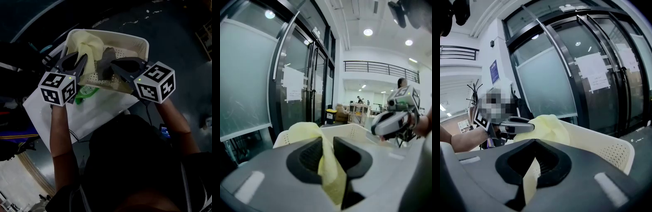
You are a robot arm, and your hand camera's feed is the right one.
Next: pixel (581,110) or pixel (535,63), which is closer to the camera?

pixel (581,110)

What is the distance between the camera and pixel (539,77)? (in millimetres)

1103 mm

what is distance of pixel (573,96) to the camera
(in millimetres)

967 mm

How far into the scene is pixel (508,86), counting from the camera? (in millimetres)

722 mm

Distance from camera to pixel (518,137): does it exceed 100 mm? Return a boolean.

true

